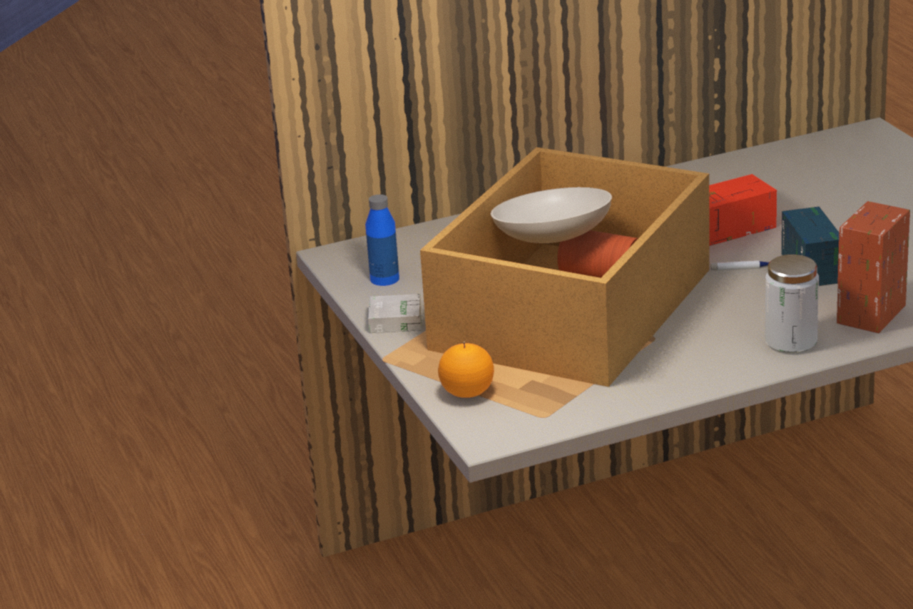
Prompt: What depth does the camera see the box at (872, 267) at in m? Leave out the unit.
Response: 3.08

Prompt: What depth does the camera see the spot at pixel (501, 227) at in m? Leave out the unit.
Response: 3.17

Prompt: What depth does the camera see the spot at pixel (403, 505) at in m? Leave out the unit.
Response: 3.80

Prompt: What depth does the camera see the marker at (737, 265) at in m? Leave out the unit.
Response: 3.33

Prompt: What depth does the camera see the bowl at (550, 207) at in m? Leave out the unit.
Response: 3.29

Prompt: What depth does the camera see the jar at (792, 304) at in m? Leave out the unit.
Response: 3.04

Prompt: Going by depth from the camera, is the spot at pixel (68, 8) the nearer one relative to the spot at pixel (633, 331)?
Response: No.

